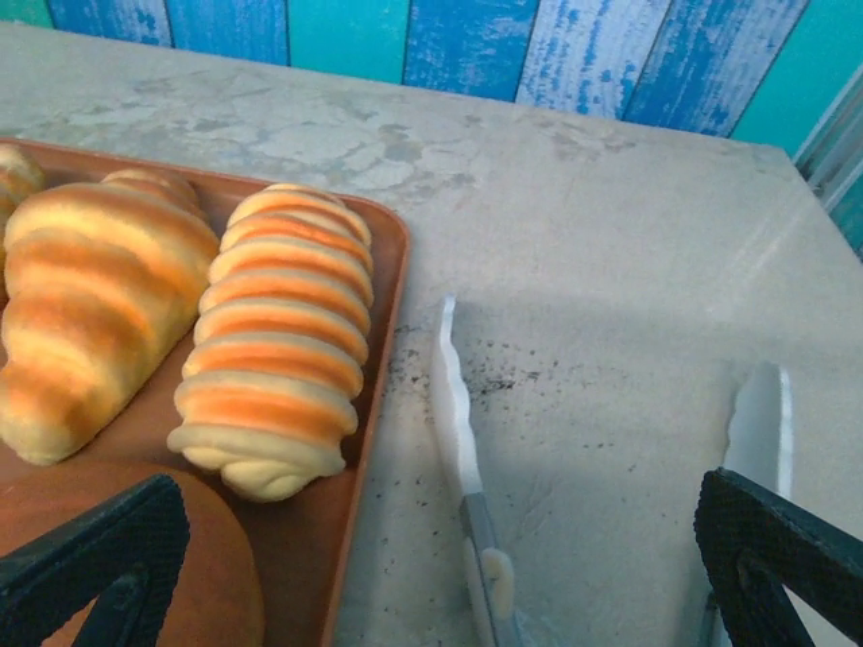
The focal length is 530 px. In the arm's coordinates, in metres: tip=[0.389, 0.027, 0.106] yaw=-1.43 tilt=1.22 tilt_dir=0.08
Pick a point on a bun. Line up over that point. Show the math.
Bun: pixel (223, 580)
Where the gripper would land: (395, 625)
Offset right in the picture ≈ -0.048 m
Offset up in the picture ≈ 0.002 m
Picture right, in the arm's axes = (cos(yaw), sin(yaw)) = (cos(-1.43), sin(-1.43)) = (0.140, -0.990)
Picture up, in the arm's axes = (-sin(yaw), cos(yaw)) = (0.990, 0.140)
Move = offset right · picture right + offset up · picture up = -0.048 · (0.140, -0.990) + 0.002 · (0.990, 0.140) = (-0.005, 0.048) m
New position = tip + move = (0.389, 0.027) + (-0.005, 0.048) = (0.384, 0.075) m
Distance to move = √((-0.005)² + 0.048²) = 0.048 m
Lined up before moving (within 0.02 m)? 0.048 ≥ 0.02, so no
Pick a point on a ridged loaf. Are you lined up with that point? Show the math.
Ridged loaf: pixel (277, 356)
Where the gripper would land: (395, 625)
Offset right in the picture ≈ -0.048 m
Offset up in the picture ≈ 0.070 m
Picture right, in the arm's axes = (cos(yaw), sin(yaw)) = (cos(-1.43), sin(-1.43)) = (0.140, -0.990)
Picture up, in the arm's axes = (-sin(yaw), cos(yaw)) = (0.990, 0.140)
Move = offset right · picture right + offset up · picture up = -0.048 · (0.140, -0.990) + 0.070 · (0.990, 0.140) = (0.063, 0.057) m
New position = tip + move = (0.389, 0.027) + (0.063, 0.057) = (0.452, 0.084) m
Distance to move = √(0.063² + 0.057²) = 0.085 m
Lined up (within 0.02 m)? 0.085 ≥ 0.02, so no
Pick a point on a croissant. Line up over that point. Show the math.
Croissant: pixel (88, 310)
Where the gripper would land: (395, 625)
Offset right in the picture ≈ -0.117 m
Offset up in the picture ≈ 0.086 m
Picture right, in the arm's axes = (cos(yaw), sin(yaw)) = (cos(-1.43), sin(-1.43)) = (0.140, -0.990)
Picture up, in the arm's axes = (-sin(yaw), cos(yaw)) = (0.990, 0.140)
Move = offset right · picture right + offset up · picture up = -0.117 · (0.140, -0.990) + 0.086 · (0.990, 0.140) = (0.069, 0.128) m
New position = tip + move = (0.389, 0.027) + (0.069, 0.128) = (0.458, 0.155) m
Distance to move = √(0.069² + 0.128²) = 0.145 m
Lined up before moving (within 0.02 m)? 0.145 ≥ 0.02, so no
